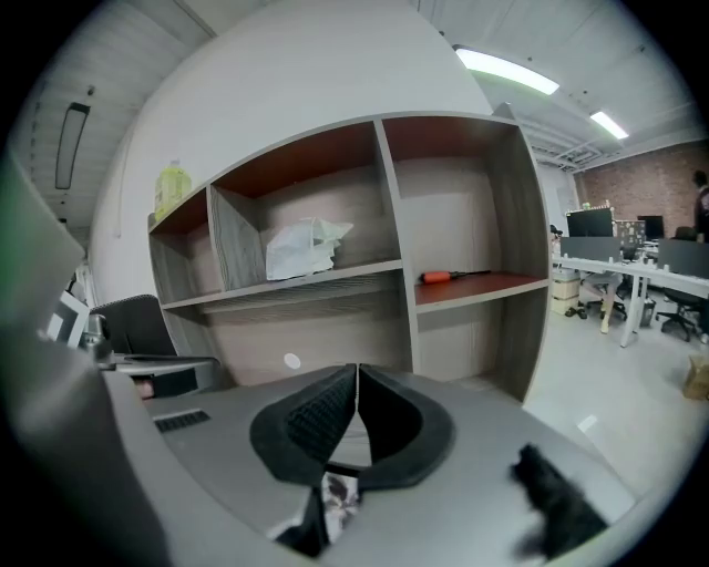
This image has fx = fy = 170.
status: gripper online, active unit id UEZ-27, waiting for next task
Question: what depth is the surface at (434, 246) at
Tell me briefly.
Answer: Close to 32.6 cm.

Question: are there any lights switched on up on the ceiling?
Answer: yes, there are bright lights on the ceiling at the right.

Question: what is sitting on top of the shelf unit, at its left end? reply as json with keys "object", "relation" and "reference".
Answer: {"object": "yellow-green bottle", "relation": "on", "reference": "shelf unit"}

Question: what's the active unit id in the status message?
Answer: the active unit id is UEZ-27.

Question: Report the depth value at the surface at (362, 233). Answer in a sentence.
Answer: I'd say 33.6 cm.

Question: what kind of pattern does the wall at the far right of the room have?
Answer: it has a reddish-brown brick pattern.

